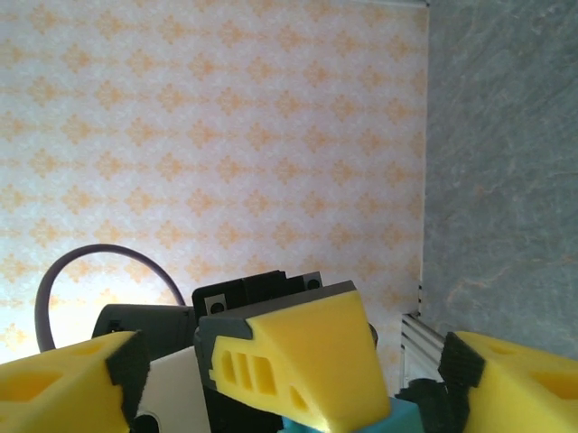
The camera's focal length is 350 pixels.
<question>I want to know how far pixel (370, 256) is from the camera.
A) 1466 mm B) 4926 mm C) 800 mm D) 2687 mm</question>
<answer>C)</answer>
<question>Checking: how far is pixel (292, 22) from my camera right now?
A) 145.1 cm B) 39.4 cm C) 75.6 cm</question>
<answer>C)</answer>
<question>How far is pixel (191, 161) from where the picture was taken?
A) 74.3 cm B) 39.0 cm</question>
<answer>A)</answer>
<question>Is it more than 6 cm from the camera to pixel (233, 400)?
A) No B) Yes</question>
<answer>B)</answer>
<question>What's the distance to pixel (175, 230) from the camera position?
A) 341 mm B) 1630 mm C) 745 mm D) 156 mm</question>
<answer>C)</answer>
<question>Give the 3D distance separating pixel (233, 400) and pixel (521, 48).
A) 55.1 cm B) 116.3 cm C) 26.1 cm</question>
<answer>A)</answer>
